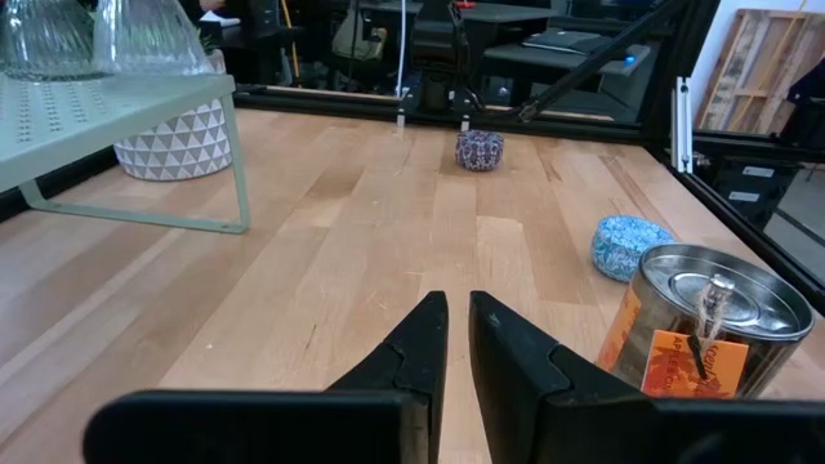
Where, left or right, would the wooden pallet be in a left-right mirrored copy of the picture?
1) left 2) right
1
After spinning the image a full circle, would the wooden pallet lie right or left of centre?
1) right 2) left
1
